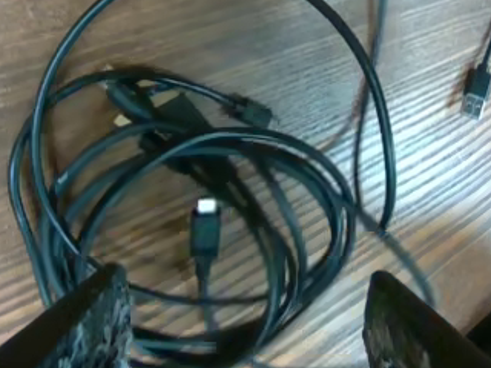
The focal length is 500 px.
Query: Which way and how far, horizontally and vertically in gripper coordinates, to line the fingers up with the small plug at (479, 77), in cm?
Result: 14.1 centimeters to the right / 4.2 centimeters down
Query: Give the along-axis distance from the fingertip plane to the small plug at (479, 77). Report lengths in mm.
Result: 218 millimeters
